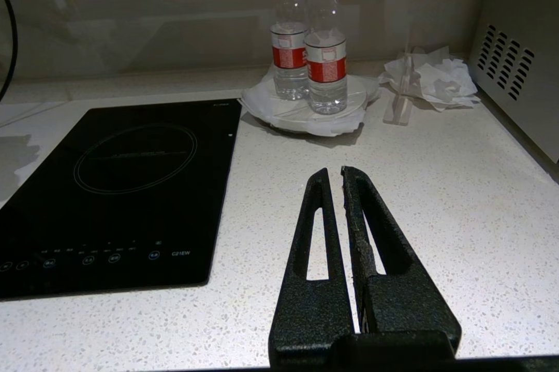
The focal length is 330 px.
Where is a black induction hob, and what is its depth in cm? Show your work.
Position in the image: (104, 226)
Edges: (3, 207), (224, 190)
Apparent size = sqrt((224 - 3)^2 + (207 - 190)^2) = 222 px
Real size ≈ 30.6 cm
Distance from the camera = focal length * real size / apparent size = 330 * 30.6 / 222 = 45.5 cm
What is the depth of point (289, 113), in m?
0.564
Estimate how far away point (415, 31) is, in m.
0.678
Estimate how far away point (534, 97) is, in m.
0.488
